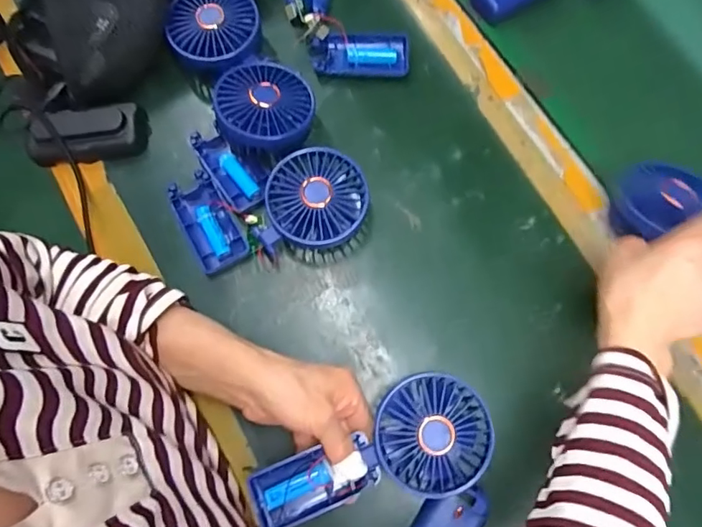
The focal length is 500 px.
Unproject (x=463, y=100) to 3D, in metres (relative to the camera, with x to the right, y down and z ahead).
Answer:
(0.110, -0.160, 0.484)

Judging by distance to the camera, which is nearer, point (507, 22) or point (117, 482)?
point (117, 482)

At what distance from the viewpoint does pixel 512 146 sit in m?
0.473

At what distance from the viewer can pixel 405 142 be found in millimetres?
478

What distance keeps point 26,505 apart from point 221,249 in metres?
0.256

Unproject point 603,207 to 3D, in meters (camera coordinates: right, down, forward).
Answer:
(0.232, -0.052, 0.455)

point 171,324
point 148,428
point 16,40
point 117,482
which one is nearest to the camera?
point 117,482

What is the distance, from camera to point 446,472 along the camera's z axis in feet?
1.212

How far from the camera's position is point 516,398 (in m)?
0.432

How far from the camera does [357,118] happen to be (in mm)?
493

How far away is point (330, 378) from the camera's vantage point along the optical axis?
1.205ft

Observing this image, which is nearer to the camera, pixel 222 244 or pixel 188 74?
pixel 222 244

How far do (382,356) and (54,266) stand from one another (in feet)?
0.885

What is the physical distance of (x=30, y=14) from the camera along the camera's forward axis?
0.451 metres

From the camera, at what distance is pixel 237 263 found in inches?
17.54

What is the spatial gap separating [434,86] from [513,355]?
0.268 meters

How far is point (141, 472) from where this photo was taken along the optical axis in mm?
271

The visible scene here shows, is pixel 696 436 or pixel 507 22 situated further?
pixel 507 22

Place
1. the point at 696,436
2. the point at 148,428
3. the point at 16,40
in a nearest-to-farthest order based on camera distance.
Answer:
the point at 148,428 < the point at 696,436 < the point at 16,40

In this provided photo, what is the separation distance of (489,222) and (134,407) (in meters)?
0.328

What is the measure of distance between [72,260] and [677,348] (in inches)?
20.03

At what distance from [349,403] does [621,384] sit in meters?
0.182

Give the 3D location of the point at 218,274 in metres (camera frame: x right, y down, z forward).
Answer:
(-0.120, 0.010, 0.448)
